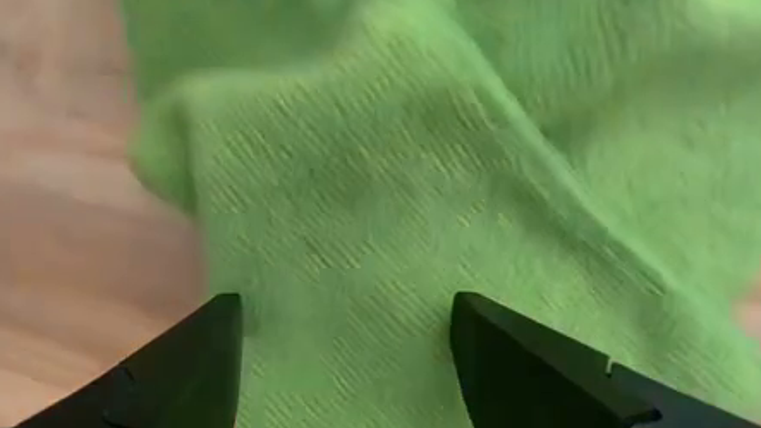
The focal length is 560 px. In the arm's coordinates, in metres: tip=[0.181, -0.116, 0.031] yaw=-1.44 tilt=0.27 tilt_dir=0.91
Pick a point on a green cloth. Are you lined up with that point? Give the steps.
Green cloth: pixel (430, 169)
Spot straight below the gripper: (363, 292)
Error right in the image: about 0.013 m
Error up in the image: about 0.027 m
Image right, in the arm's axes = (cos(yaw), sin(yaw)) = (cos(-1.44), sin(-1.44)) = (0.130, -0.991)
Image up, in the arm's axes = (-sin(yaw), cos(yaw)) = (0.991, 0.130)
Move = error right * image right + error up * image up = 0.013 * (0.130, -0.991) + 0.027 * (0.991, 0.130) = (0.028, -0.009) m
Goal = tip + move = (0.181, -0.116) + (0.028, -0.009) = (0.209, -0.125) m
Distance to move = sqrt(0.028^2 + (-0.009)^2) = 0.029 m
Lined up (within 0.02 m)? 0.029 >= 0.02, so no
